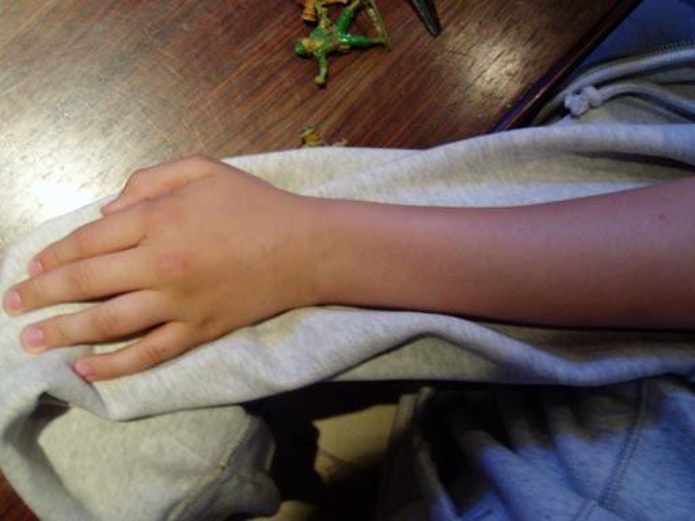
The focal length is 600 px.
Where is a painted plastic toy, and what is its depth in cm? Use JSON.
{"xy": [315, 139], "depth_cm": 33.2}
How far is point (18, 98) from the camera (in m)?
0.331
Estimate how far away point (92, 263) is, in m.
0.257
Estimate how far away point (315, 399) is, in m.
0.372
